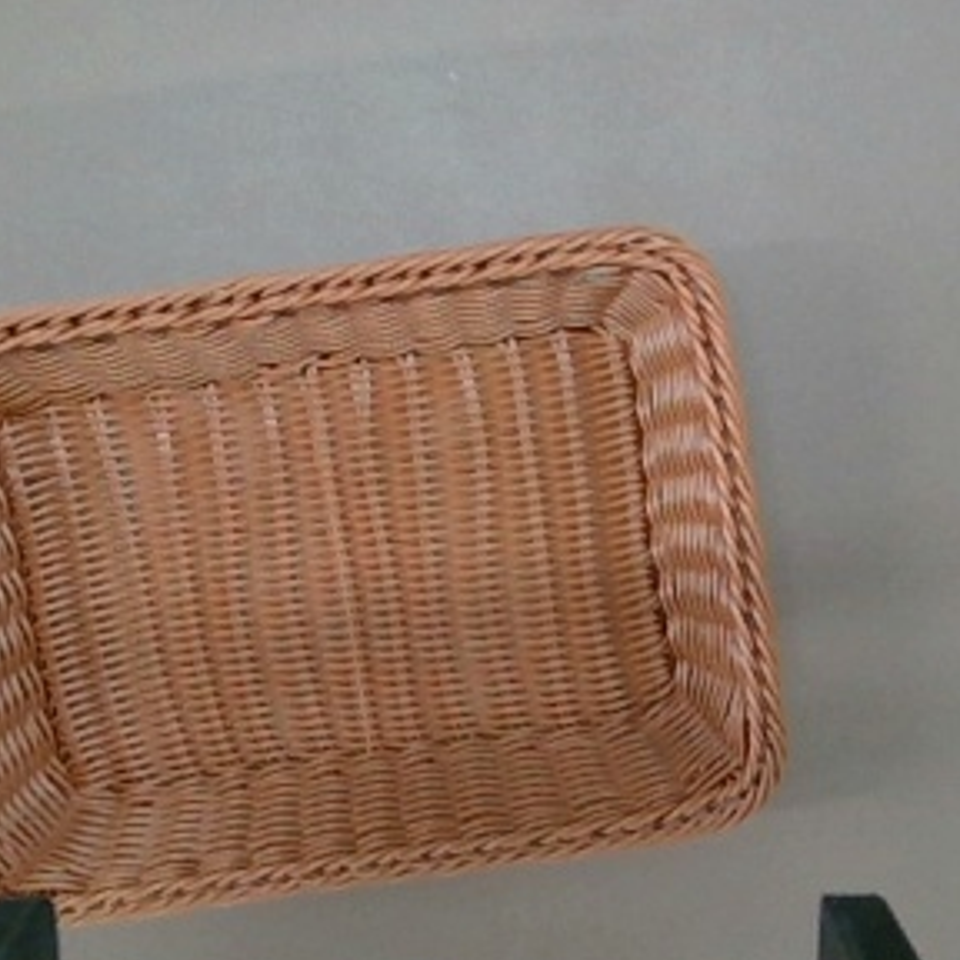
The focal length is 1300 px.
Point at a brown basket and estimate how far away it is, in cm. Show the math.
Location: (348, 575)
Endpoints: (274, 279), (360, 883)
Size in the image = √((360 - 274)² + (883 - 279)²) = 610 px
Physical size ≈ 24.0 cm
Distance from the camera = focal length · physical size / size in the image = 1300 · 24.0 / 610 = 51.1 cm
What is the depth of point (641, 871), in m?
0.578
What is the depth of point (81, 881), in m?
0.518
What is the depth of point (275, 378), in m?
0.547
